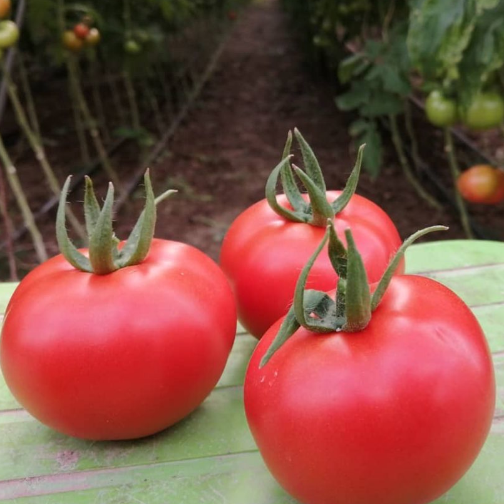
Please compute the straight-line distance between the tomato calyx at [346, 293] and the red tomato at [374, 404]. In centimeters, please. 3.3
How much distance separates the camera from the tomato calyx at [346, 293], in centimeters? 28.5
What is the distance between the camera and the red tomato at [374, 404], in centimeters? 28.4
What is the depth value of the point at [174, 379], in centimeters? 31.4
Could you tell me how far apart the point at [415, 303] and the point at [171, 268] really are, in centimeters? 8.2
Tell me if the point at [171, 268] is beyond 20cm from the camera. Yep
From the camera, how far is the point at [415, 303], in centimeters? 29.5
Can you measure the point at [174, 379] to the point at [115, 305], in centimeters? 3.1
